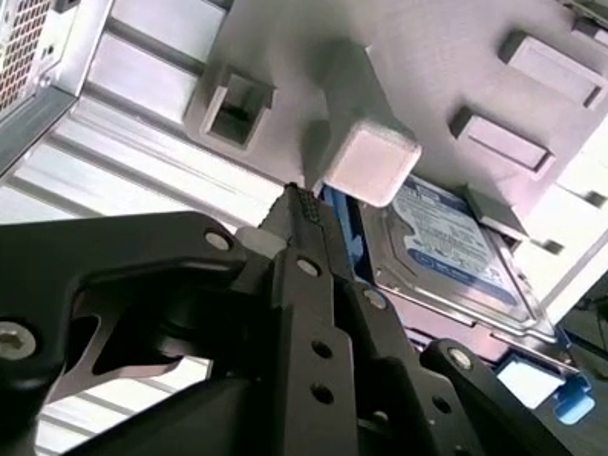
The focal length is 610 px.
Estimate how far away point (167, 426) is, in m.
0.076
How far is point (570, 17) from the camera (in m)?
0.317
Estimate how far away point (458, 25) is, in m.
0.322
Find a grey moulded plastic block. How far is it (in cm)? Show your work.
Position in the image: (524, 52)
Edge pixels: (505, 42), (603, 97)
Size in the image = sqrt((603 - 505)^2 + (97 - 42)^2) = 112 px
Actual size: about 6.2 cm
Distance from the camera = focal length * actual size / size in the image = 610 * 6.2 / 112 = 33.8 cm
